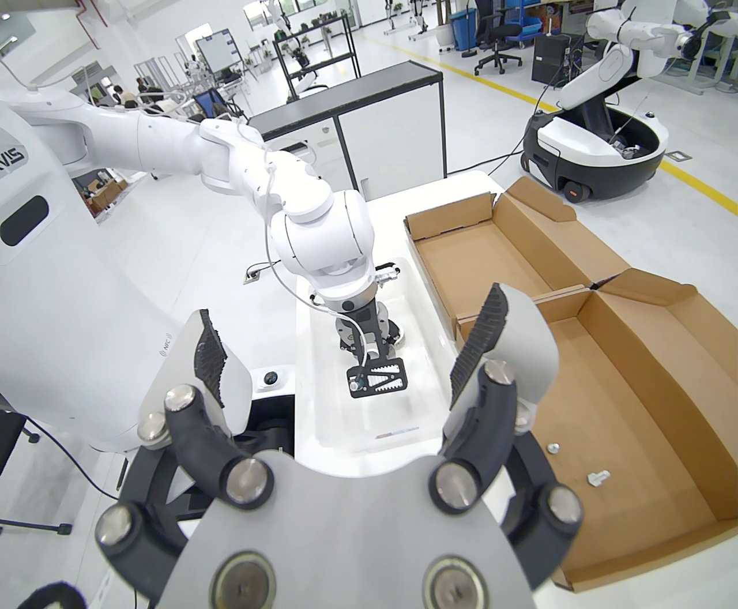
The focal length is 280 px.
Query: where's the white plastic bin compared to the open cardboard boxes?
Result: the white bin is right next to the cardboard boxes, on their left.
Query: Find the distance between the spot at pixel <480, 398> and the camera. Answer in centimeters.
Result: about 8 cm
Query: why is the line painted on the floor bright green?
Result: it's actually yellow, not green.
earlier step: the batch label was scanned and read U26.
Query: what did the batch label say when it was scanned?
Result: U26
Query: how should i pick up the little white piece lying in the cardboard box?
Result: pinch it gently with the fingertips
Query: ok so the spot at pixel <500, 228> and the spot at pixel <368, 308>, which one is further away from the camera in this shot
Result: the spot at pixel <500, 228>
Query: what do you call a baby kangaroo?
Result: a joey
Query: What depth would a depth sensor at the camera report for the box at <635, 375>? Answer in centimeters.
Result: about 35 cm
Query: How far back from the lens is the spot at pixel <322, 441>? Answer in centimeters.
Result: about 43 cm
